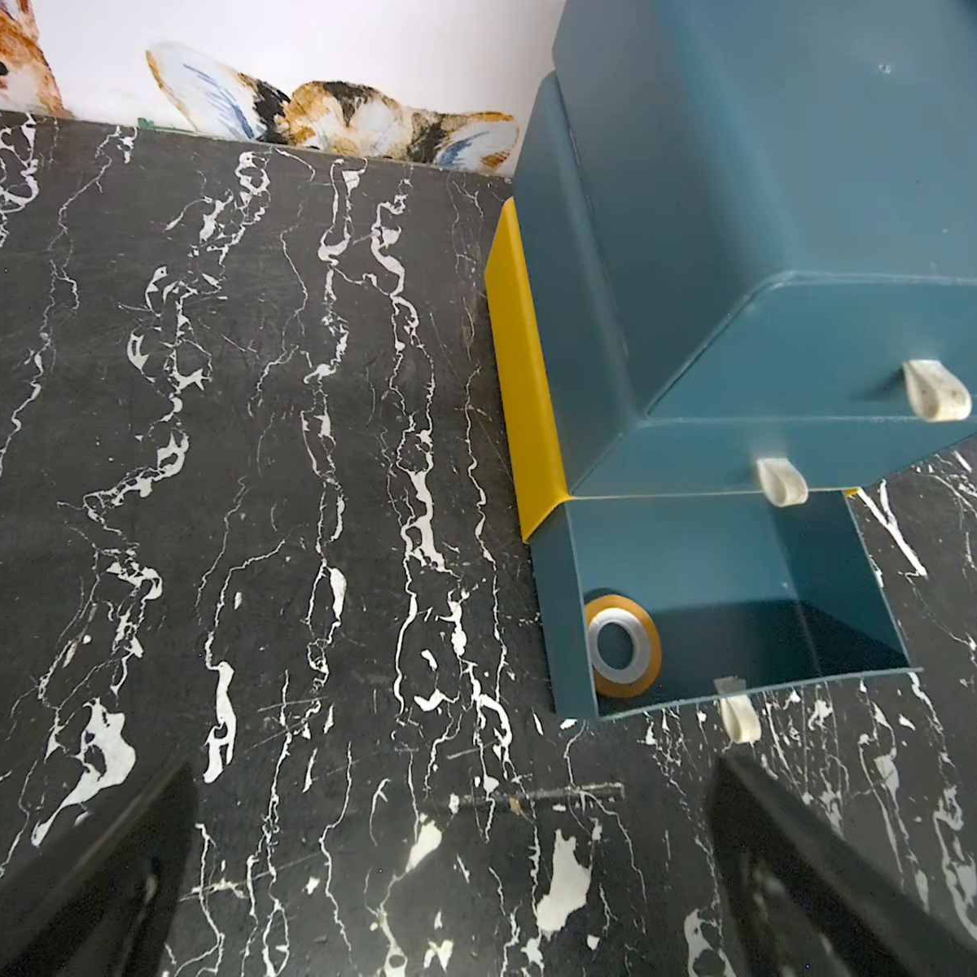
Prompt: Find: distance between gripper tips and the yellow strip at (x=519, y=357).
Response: 27.1 cm

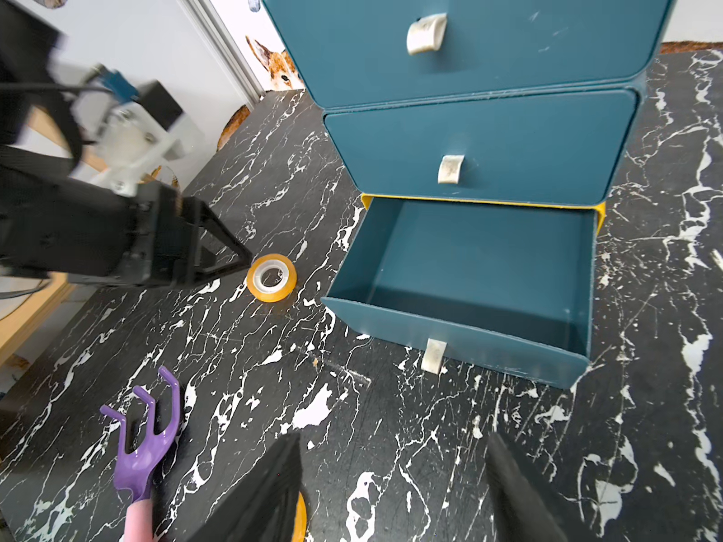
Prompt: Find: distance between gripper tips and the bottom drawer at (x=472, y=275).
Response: 20.6 cm

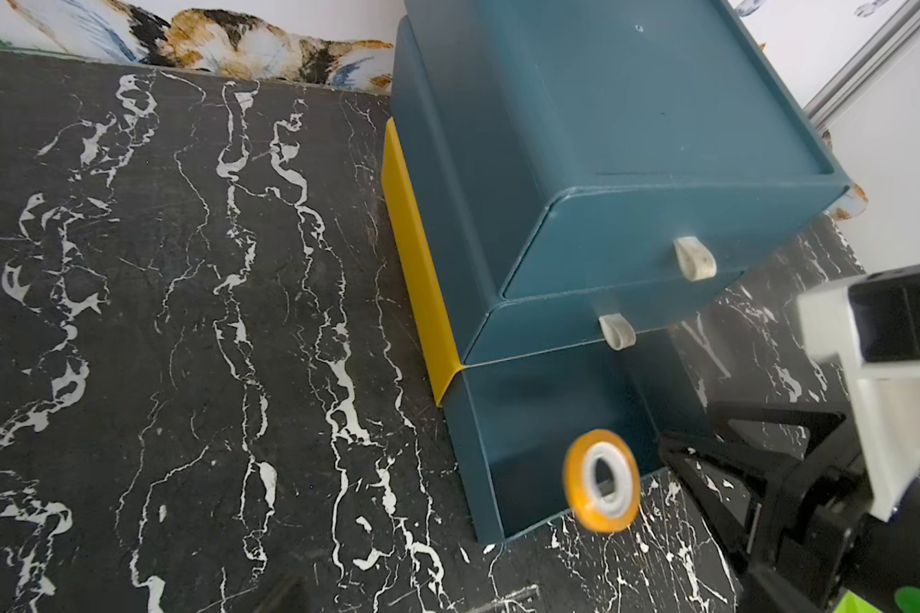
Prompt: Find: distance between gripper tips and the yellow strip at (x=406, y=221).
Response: 29.0 cm

